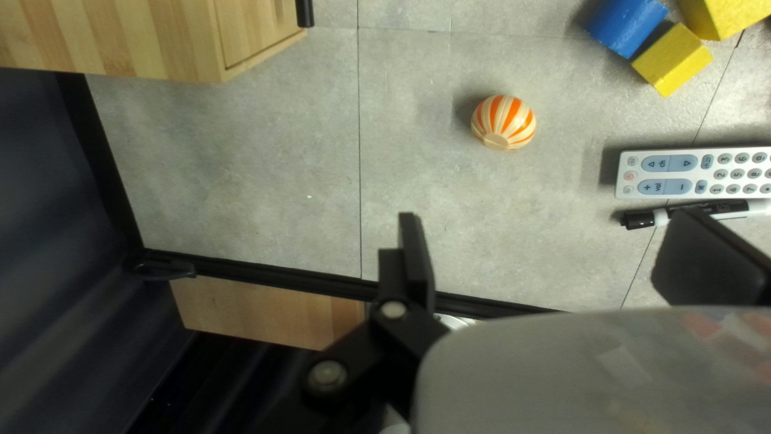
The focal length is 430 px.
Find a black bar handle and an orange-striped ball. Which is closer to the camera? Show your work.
Black bar handle: at (303, 20), depth ≈ 31.0 cm
Orange-striped ball: at (504, 118), depth ≈ 36.1 cm
Compare the depths: 31.0 < 36.1
Closer: black bar handle
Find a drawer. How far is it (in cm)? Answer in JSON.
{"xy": [258, 21], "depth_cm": 30.0}
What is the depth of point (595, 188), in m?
0.427
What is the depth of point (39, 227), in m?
0.570
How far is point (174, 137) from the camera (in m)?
0.489
